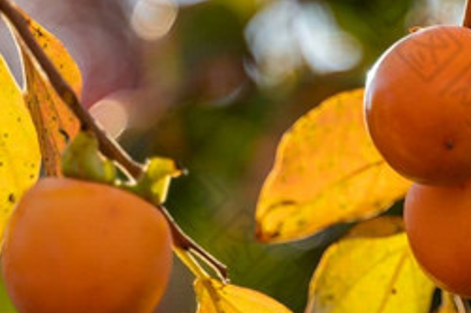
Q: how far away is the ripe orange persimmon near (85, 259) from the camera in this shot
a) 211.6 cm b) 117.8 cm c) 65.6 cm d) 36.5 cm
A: c
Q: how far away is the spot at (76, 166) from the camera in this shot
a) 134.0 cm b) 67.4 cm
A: b
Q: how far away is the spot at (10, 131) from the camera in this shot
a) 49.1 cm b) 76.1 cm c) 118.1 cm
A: b
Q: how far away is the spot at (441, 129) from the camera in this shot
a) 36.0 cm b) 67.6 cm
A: b
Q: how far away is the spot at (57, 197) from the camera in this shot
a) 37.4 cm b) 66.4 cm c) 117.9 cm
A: b
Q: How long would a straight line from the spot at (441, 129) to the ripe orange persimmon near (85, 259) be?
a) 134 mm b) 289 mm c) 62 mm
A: a
